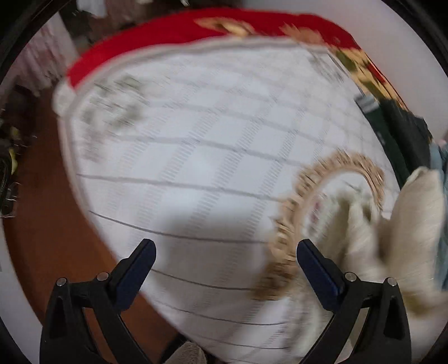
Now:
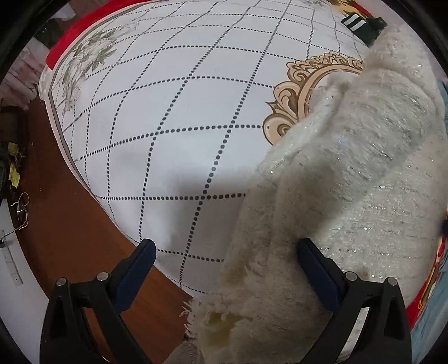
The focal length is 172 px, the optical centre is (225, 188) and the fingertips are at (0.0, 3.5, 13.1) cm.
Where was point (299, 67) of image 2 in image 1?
[306, 176]
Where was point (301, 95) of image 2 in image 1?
[303, 210]
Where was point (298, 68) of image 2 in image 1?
[305, 177]
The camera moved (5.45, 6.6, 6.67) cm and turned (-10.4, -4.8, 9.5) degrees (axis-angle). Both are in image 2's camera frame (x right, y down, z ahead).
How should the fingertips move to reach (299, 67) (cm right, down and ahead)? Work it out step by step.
Same point in image 1: (306, 176)
Lens distortion: too large to triangulate
Depth ≈ 14.5 cm
Right of the camera ≈ 8.4 cm
Down from the camera ≈ -13.6 cm
From the fingertips = (right, down, depth) − fingertips = (8.4, -13.6, 14.5) − (0.0, 3.5, 13.1) = (8.4, -17.1, 1.4) cm
Between the fingers? no
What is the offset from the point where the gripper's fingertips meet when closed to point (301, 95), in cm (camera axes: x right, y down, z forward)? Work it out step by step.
Same point in image 1: (303, 210)
Lens distortion: too large to triangulate
Depth ≈ 14.1 cm
Right of the camera ≈ 7.6 cm
Down from the camera ≈ -9.2 cm
From the fingertips = (right, down, depth) − fingertips = (7.6, -9.2, 14.1) − (0.0, 3.5, 13.1) = (7.6, -12.7, 1.0) cm
Between the fingers? no
